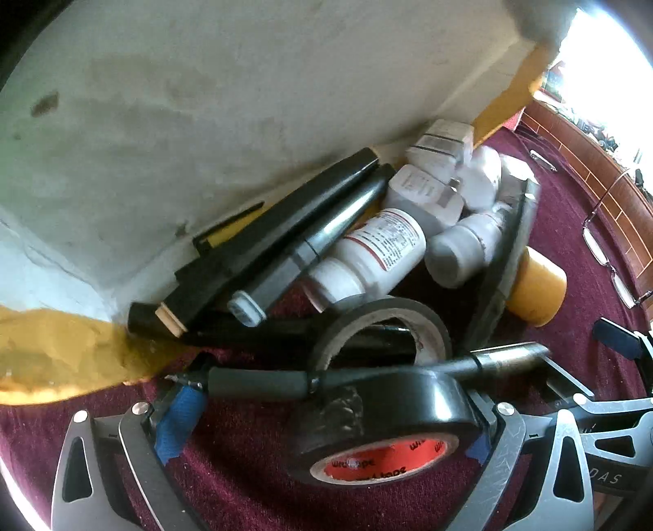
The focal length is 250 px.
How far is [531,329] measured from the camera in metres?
0.117

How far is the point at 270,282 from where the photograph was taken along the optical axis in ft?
0.296

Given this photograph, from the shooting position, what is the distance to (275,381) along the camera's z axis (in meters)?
0.070

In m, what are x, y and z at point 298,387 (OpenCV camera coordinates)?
(-0.007, 0.031, 0.068)

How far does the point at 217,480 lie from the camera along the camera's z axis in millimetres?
77

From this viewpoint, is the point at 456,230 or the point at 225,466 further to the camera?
the point at 456,230

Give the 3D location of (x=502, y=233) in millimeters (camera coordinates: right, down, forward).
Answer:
(108, -29, 120)

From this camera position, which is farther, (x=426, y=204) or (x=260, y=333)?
(x=426, y=204)

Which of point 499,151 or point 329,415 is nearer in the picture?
point 329,415

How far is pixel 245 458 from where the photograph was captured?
0.085 m

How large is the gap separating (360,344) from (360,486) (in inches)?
2.40

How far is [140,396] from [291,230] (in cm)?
11.7

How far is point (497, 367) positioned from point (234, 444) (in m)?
0.113

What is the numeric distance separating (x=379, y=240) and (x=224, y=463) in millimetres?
121

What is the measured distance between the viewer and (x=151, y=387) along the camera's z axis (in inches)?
3.91

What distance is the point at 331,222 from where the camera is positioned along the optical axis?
0.111 m

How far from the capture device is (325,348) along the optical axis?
2.93 inches
